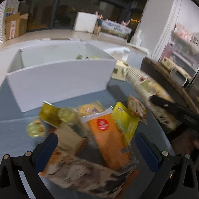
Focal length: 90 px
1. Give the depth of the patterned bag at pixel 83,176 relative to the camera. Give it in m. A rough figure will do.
Maybe 0.10 m.
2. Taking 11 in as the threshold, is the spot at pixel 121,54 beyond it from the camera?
Yes.
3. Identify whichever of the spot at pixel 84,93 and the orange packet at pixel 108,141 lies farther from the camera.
The spot at pixel 84,93, I'd say.
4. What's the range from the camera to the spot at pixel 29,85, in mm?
The camera is 158 mm from the spot at pixel 29,85.
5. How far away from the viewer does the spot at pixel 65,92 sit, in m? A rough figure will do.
The camera is 0.24 m from the spot at pixel 65,92.
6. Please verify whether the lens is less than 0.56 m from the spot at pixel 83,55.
Yes.
